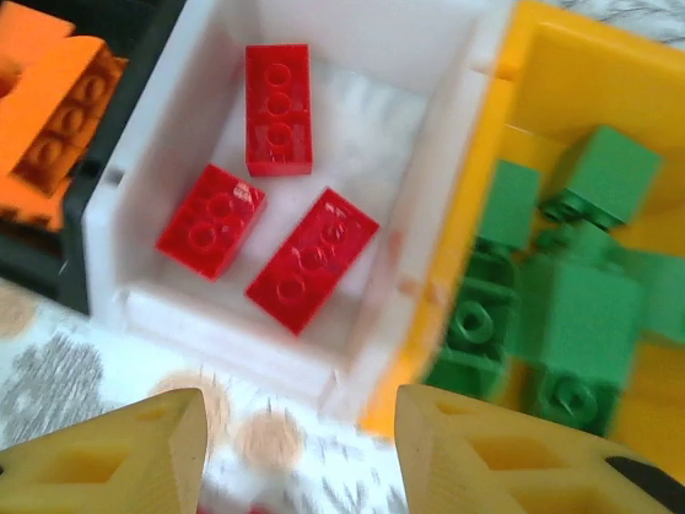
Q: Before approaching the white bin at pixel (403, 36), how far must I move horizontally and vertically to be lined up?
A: 4.9 cm right; 5.8 cm up
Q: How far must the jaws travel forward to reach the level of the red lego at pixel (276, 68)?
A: 18.0 cm
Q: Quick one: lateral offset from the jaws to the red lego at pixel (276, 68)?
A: 0.9 cm left
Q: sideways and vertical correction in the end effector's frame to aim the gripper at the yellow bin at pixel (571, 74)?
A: 11.5 cm right; 4.6 cm up
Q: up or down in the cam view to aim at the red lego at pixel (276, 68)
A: up
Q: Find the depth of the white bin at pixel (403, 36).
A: 21.8 cm
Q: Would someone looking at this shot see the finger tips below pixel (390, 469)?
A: no
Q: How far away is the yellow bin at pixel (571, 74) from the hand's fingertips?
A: 18.4 cm
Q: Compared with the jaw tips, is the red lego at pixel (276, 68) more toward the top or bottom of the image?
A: top
